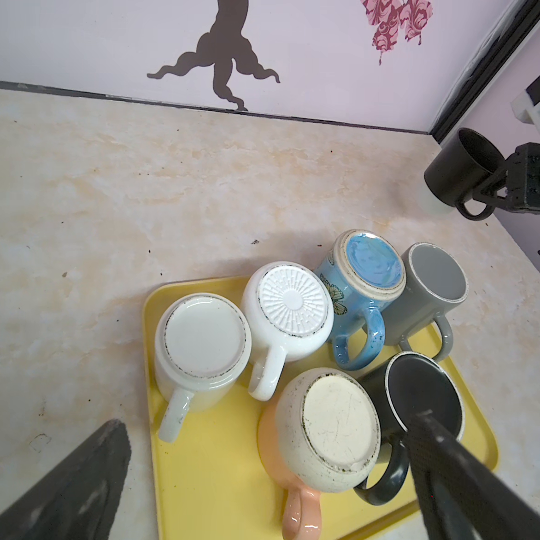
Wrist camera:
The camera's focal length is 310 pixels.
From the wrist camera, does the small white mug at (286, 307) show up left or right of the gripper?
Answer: right
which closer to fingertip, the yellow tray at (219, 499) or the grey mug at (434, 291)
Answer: the yellow tray
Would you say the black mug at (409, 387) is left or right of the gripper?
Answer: right
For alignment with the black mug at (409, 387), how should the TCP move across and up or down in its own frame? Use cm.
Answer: 13.3cm right, then 13.2cm down
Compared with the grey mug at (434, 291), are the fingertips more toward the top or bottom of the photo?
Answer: bottom
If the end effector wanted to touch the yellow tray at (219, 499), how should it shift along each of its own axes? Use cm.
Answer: 3.9cm left, then 21.0cm down, then 9.6cm forward
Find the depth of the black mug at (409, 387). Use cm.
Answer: 27.9cm
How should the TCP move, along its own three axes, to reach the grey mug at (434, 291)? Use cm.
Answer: 18.0cm right, then 8.3cm down, then 21.3cm forward
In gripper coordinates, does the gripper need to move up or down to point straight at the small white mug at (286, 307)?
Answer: down
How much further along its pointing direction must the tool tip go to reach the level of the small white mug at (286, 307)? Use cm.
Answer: 18.6cm
